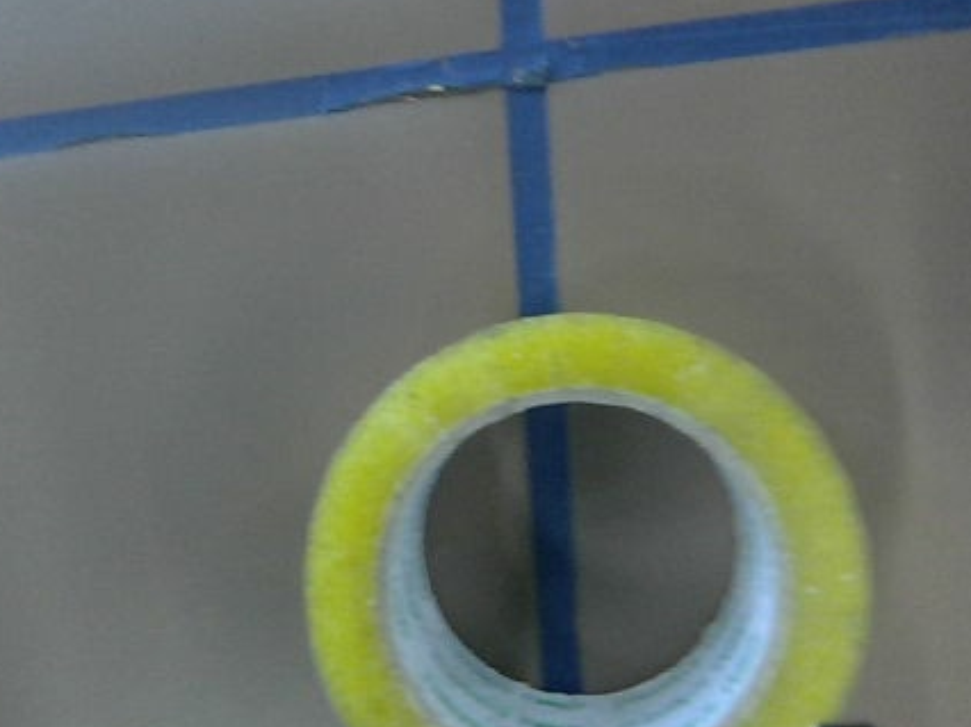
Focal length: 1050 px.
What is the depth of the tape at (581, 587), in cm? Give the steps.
Real size ≈ 10.9 cm
Edge pixels: (306, 587), (867, 587)
Size in the image = 867 - 306 = 561 px
Depth = focal length · real size / size in the image = 1050 · 10.9 / 561 = 20.4 cm
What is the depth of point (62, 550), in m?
0.273
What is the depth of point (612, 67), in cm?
24.5
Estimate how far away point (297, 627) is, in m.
0.265
